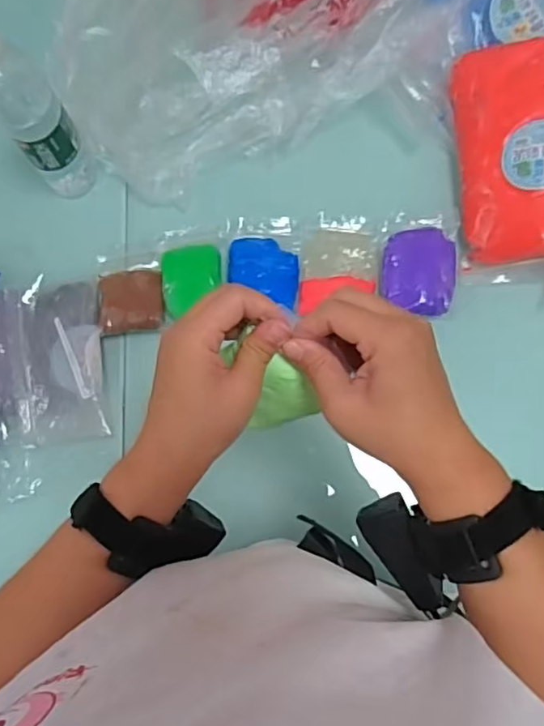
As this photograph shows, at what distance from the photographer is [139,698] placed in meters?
0.20

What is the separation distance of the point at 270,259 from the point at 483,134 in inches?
10.07

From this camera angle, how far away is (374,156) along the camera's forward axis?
0.73m

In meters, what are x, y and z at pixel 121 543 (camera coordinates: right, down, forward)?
(-0.089, 0.106, 0.327)

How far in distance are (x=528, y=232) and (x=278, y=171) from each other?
0.954 ft

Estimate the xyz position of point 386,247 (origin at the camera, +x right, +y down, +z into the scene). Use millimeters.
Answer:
(126, -126, 683)

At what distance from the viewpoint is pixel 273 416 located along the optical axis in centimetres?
40.6

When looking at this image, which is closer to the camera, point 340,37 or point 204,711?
point 204,711

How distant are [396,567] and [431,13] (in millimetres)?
609

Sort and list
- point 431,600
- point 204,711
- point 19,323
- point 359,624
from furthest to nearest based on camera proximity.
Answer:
1. point 19,323
2. point 431,600
3. point 359,624
4. point 204,711

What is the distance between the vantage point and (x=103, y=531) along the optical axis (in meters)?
0.32

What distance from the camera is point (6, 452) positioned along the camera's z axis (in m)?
0.64

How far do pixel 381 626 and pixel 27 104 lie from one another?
59.9 centimetres

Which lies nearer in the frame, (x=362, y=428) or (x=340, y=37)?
(x=362, y=428)

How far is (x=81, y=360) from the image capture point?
0.64 m

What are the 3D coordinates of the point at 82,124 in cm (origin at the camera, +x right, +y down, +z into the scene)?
(-23.4, -28.9, 73.5)

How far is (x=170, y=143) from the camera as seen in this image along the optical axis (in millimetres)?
708

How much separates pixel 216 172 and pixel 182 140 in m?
0.05

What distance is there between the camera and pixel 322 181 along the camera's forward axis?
2.430 ft

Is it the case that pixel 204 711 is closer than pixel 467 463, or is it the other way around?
pixel 204 711

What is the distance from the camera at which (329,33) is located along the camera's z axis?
67.8 centimetres

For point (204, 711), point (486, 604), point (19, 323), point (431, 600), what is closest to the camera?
point (204, 711)

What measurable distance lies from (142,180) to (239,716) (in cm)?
62.6
